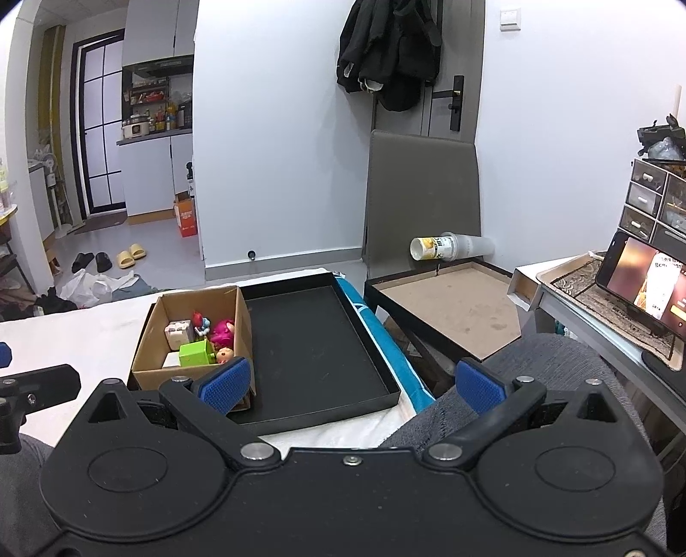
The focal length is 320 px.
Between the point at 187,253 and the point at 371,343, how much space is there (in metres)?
1.796

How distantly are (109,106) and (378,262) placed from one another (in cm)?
327.9

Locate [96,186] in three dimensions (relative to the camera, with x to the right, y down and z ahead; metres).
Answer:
(-2.725, -1.025, 2.460)

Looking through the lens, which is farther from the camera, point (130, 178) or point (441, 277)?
point (130, 178)

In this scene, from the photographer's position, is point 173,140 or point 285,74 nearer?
point 285,74

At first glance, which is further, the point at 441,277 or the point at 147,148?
the point at 147,148

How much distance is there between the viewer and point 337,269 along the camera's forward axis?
6.031ft

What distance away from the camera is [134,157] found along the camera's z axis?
2.098m

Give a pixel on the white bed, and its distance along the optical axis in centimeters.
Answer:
(86, 326), 53.7 centimeters

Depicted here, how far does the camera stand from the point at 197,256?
6.082ft

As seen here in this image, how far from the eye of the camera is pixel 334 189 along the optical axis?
1681 mm

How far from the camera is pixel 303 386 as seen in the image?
1.561ft

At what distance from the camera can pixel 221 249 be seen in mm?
1618

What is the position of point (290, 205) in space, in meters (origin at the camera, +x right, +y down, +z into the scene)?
(-0.329, -0.414, 1.639)

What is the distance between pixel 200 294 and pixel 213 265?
1.232 metres

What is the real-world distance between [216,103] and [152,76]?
1885 millimetres

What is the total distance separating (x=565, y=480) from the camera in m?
0.040

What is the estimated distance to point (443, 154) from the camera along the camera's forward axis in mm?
885
